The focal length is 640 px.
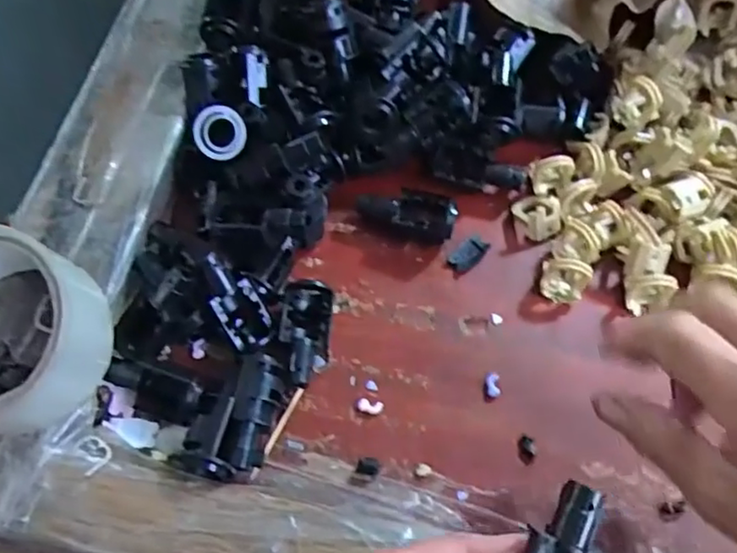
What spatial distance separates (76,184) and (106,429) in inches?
5.25

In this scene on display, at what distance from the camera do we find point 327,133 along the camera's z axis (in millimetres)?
348

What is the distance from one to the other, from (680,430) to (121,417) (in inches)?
9.67

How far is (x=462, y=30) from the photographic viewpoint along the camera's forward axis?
37.8cm

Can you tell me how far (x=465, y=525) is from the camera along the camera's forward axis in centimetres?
29.3

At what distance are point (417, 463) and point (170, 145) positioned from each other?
0.215 m

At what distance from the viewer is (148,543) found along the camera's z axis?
27.0cm

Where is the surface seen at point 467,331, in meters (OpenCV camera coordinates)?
(0.052, 0.029, 0.340)

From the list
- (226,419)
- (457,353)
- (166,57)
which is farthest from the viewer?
(166,57)

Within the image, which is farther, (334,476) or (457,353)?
(457,353)

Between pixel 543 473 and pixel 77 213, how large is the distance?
269 millimetres

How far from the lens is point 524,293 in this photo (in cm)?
35.1

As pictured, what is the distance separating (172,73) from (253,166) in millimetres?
91

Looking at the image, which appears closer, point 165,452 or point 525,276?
point 165,452

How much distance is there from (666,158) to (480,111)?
4.05 inches

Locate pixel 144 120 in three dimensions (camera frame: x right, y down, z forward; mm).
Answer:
(-126, -88, 352)

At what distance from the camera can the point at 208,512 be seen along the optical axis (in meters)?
0.277

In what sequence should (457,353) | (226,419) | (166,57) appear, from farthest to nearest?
(166,57) > (457,353) > (226,419)

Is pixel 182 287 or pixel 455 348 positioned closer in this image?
pixel 182 287

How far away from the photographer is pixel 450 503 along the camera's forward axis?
299 millimetres

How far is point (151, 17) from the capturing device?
388mm

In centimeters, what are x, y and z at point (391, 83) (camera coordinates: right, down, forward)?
(1.3, -10.7, 35.5)

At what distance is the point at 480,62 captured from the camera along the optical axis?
0.393 metres
